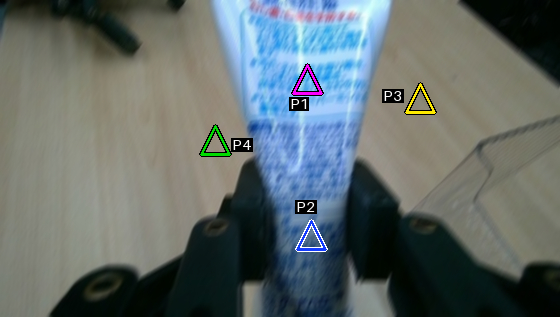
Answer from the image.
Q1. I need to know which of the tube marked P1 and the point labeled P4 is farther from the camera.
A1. The point labeled P4.

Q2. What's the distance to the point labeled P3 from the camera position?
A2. Approx. 0.313 m.

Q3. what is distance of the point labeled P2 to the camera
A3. Approx. 0.082 m.

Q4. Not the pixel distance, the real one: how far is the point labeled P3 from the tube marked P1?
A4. Approx. 0.280 m.

